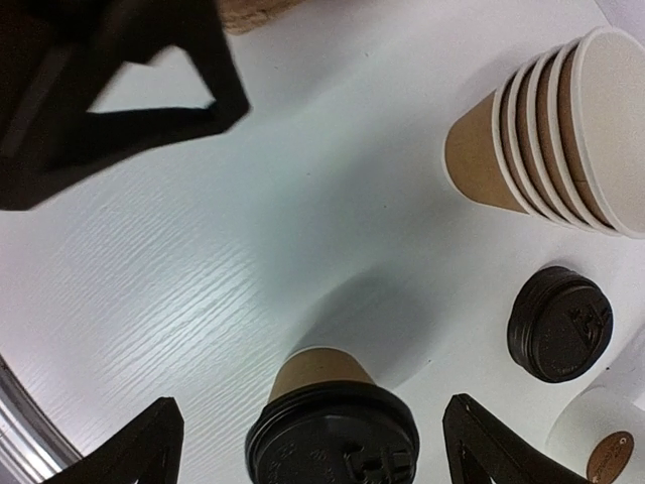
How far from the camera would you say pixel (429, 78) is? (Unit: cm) 22.4 cm
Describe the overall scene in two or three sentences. A pale tabletop with a faint wood grain holds several disposable coffee-shop items, including a nested stack of brown paper cups with white rims and a separate stack of black lids. A lidded brown cup sits between the dark gripper fingers at the bottom, and a white object with a brown oval mark is partly visible at the lower right. Another dark part of the equipment blocks the upper left, and a shiny metallic edge shows at the lower left.
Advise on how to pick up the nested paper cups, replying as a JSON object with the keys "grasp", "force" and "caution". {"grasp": "close the fingers around the outside of the stack", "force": "gentle", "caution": "paper walls can crush and the cups may slide apart"}
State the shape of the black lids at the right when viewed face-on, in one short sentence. They are round.
